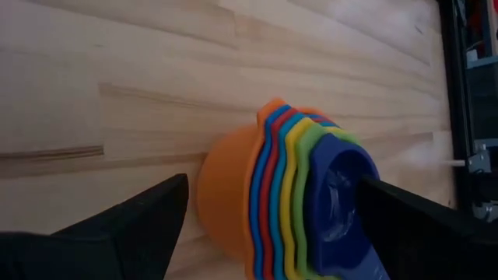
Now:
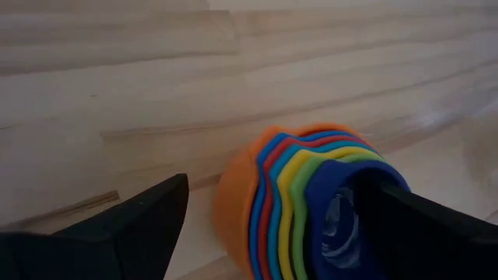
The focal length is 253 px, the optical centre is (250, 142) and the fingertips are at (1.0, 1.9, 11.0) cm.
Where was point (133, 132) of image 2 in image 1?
[132, 92]
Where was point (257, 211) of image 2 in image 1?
[260, 168]
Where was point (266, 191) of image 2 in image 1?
[272, 149]
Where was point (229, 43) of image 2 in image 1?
[229, 38]
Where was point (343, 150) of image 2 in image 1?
[336, 130]
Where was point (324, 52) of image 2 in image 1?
[305, 69]
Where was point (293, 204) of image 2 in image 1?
[298, 160]
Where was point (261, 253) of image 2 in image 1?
[262, 208]
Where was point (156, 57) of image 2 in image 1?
[163, 28]
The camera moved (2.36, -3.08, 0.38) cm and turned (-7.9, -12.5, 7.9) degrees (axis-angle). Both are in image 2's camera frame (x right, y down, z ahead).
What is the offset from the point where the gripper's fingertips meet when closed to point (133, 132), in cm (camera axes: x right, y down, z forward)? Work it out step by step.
Same point in image 1: (132, 92)
Lens distortion: small
Corrected for the turn = (132, 92) rotated by (7.9, 12.5, -7.9) degrees = (184, 72)
Shift in y = 72 - 132 = -60 px
Pixels from centre = 72 - 142 = -70 px
Depth = (focal length · move down - pixels from centre · move ahead) / shift = (253 · (-3.08) - (-70) · 0.38) / (-60) = (-779.24 - (-26.6)) / (-60) = -752.64 / (-60) = 12.5 cm
Right of the camera = (x - centre x) · depth / focal length = (133 - 250) · 12.5 / 253 = -5.8 cm
Down from the camera = (y - centre y) · depth / focal length = (132 - 142) · 12.5 / 253 = -0.5 cm
Offset = (right, down, depth) - fingertips = (-5.8, -0.5, 12.5) - (1.0, 1.9, 11.0) = (-6.8, -2.4, 1.5) cm
Between the fingers? no
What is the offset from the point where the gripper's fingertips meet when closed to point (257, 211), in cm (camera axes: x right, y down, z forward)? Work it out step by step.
Same point in image 1: (260, 168)
Lens distortion: small
Corrected for the turn = (260, 168) rotated by (7.9, 12.5, -7.9) degrees = (318, 128)
Shift in y = 128 - 211 = -83 px
Pixels from centre = 128 - 142 = -14 px
Depth = (focal length · move down - pixels from centre · move ahead) / shift = (253 · (-3.08) - (-14) · 0.38) / (-83) = (-779.24 - (-5.32)) / (-83) = -773.92 / (-83) = 9.3 cm
Right of the camera = (x - centre x) · depth / focal length = (257 - 250) · 9.3 / 253 = 0.3 cm
Down from the camera = (y - centre y) · depth / focal length = (211 - 142) · 9.3 / 253 = 2.5 cm
Offset = (right, down, depth) - fingertips = (0.3, 2.5, 9.3) - (1.0, 1.9, 11.0) = (-0.7, 0.6, -1.7) cm
Between the fingers? yes
